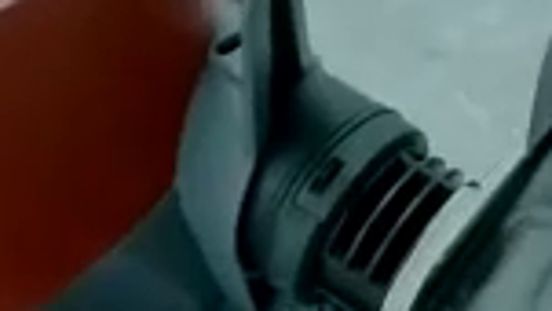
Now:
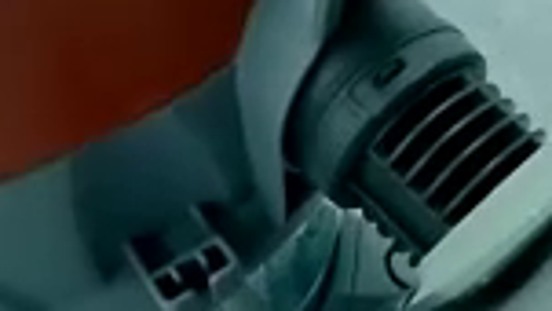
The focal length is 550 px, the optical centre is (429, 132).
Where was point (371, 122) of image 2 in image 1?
[320, 226]
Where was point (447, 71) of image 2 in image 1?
[386, 158]
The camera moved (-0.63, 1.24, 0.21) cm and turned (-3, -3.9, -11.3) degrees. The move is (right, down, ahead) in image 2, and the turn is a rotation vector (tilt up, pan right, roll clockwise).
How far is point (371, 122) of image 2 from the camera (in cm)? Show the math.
Same point in image 1: (320, 226)
Lens distortion: small
Corrected for the turn = (320, 226) rotated by (3, 3.9, 11.3) degrees = (346, 177)
Shift in y = 177 - 122 = 55 px
Pixels from centre = 177 - 132 = 45 px
Depth = (focal length · move down - pixels from centre · move ahead) / shift = (550 · 1.24 - 45 · 0.21) / 55 = (682 - 9.45) / 55 = 672.55 / 55 = 12.2 cm
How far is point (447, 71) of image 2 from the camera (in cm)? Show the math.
Same point in image 1: (386, 158)
Lens distortion: small
Corrected for the turn = (386, 158) rotated by (3, 3.9, 11.3) degrees = (422, 124)
Shift in y = 124 - 71 = 53 px
Pixels from centre = 124 - 132 = -8 px
Depth = (focal length · move down - pixels from centre · move ahead) / shift = (550 · 1.24 - (-8) · 0.21) / 53 = (682 - (-1.68)) / 53 = 683.68 / 53 = 12.9 cm
